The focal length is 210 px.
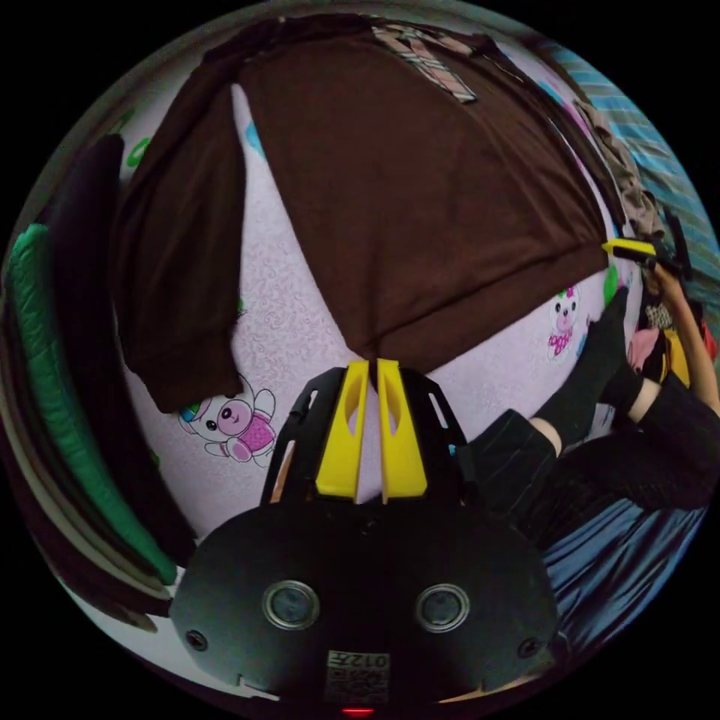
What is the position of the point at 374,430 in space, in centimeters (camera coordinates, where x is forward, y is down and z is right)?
(22.3, 6.9, 1.3)

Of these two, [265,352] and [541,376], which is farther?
[541,376]

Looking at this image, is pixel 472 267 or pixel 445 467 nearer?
pixel 445 467

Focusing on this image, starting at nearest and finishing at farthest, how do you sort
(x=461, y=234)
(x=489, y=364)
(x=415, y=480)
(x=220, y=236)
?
1. (x=415, y=480)
2. (x=220, y=236)
3. (x=461, y=234)
4. (x=489, y=364)

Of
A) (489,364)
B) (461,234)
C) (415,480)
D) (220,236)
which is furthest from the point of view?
(489,364)

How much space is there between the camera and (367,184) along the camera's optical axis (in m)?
0.158

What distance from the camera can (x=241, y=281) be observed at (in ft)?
0.537

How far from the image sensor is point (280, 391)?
20.1 cm

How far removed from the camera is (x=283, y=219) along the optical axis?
15.4cm

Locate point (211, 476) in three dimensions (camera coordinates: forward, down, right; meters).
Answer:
(0.214, 0.147, -0.201)

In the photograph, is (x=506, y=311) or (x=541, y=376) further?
(x=541, y=376)

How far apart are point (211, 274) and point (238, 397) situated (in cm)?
12.2

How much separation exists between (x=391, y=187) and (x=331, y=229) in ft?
0.246

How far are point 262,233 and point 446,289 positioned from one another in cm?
18.2

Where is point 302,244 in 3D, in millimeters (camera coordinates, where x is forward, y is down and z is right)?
(162, -106, -53)

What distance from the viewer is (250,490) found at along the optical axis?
0.758 feet

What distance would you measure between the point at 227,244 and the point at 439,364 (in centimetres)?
23.9

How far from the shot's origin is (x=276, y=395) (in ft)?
0.661

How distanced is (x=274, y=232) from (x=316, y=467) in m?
0.189

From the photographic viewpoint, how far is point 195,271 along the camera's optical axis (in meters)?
0.141

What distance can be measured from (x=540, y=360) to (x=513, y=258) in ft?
0.526

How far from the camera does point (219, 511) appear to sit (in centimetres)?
23.4

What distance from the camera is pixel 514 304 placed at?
20.7 cm
